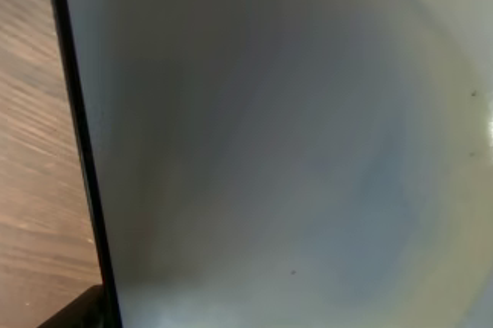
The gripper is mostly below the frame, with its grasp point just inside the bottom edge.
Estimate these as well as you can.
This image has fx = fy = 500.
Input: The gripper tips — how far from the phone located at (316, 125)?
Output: My estimate: 1.7in.
